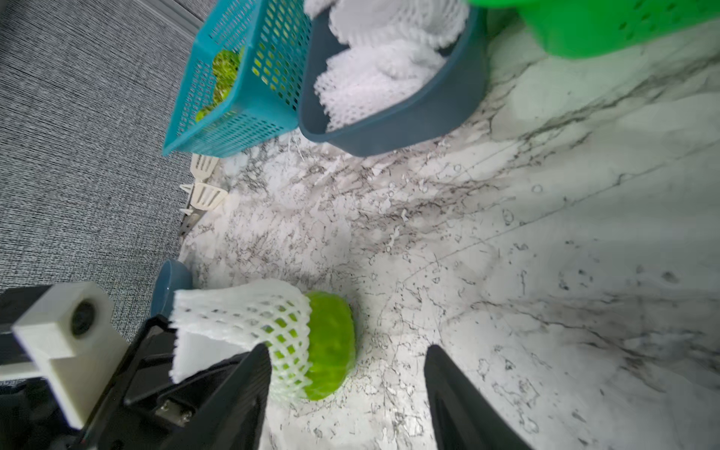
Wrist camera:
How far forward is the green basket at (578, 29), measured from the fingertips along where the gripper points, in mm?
Approximately 99 millimeters
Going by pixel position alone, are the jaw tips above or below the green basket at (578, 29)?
Below
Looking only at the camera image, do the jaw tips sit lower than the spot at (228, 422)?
No
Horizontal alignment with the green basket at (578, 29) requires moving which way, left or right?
Right
